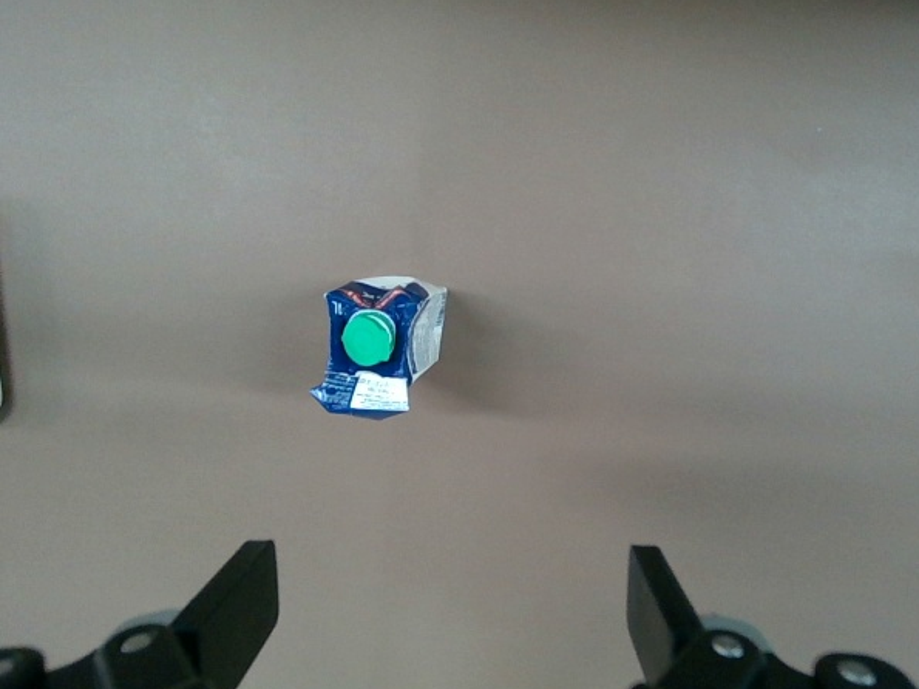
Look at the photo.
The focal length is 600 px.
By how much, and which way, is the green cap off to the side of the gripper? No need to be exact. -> Left 6 cm
